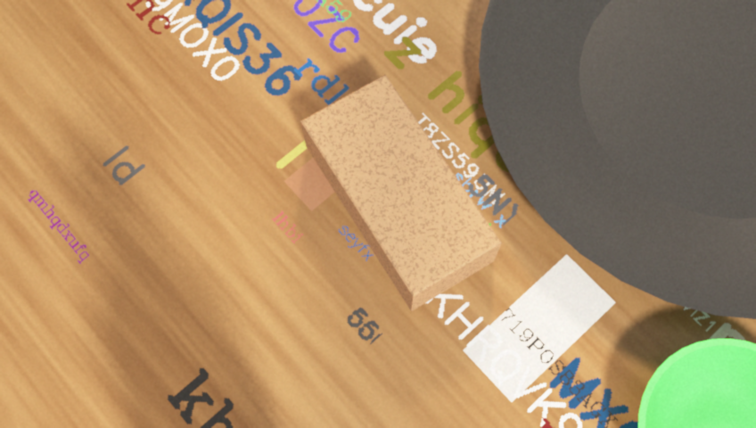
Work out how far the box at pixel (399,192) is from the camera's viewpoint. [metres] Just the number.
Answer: 0.398
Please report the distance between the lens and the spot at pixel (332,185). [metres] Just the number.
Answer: 0.426
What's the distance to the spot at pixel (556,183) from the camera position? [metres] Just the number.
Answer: 0.418
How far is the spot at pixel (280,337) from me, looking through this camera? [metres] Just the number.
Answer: 0.410
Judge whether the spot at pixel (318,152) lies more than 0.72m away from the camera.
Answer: no
